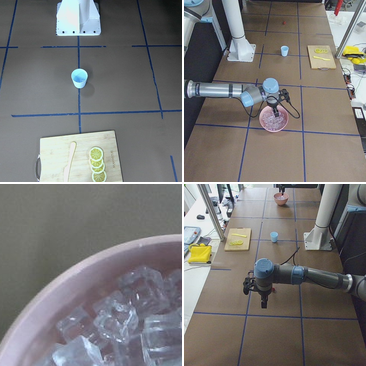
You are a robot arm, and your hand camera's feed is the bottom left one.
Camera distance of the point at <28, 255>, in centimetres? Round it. About 29 centimetres
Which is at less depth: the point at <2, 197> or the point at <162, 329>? The point at <162, 329>
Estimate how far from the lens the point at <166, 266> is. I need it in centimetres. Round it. About 24 centimetres
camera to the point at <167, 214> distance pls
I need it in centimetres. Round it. About 28 centimetres
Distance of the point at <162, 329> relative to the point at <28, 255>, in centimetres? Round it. About 11 centimetres
